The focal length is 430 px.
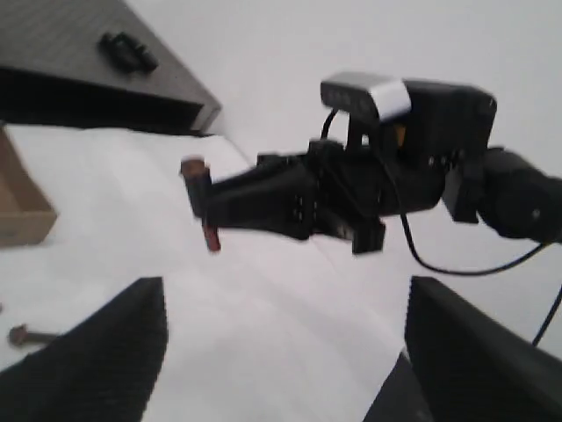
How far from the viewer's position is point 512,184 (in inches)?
12.63

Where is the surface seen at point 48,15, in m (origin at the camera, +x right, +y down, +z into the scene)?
(-0.413, -0.313, 0.776)

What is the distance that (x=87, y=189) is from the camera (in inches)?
22.87

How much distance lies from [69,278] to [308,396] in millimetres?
321

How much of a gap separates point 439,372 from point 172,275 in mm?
499

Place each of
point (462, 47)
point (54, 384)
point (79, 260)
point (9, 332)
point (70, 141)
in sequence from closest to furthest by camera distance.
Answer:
1. point (54, 384)
2. point (9, 332)
3. point (79, 260)
4. point (70, 141)
5. point (462, 47)

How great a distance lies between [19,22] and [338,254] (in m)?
0.69

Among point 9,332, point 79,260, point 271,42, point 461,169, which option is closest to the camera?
point 461,169

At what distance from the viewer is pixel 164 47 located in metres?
1.05

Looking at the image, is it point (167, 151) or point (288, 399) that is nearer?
point (288, 399)

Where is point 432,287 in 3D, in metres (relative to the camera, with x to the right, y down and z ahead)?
(0.037, 0.023, 0.107)

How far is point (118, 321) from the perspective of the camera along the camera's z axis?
91mm

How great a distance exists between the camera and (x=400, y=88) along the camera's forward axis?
0.818ft

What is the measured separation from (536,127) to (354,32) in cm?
36.1

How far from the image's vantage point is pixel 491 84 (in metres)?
0.72

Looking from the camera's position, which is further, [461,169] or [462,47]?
[462,47]

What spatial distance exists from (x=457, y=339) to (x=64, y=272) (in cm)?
46.1

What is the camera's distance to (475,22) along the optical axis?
726 mm

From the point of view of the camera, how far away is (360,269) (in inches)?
34.37

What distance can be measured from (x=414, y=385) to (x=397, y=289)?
173mm

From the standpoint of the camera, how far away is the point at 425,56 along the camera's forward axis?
0.77 metres

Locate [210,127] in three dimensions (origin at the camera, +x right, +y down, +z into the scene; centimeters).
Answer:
(-16.9, -15.4, 102.6)

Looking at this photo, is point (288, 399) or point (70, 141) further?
point (70, 141)
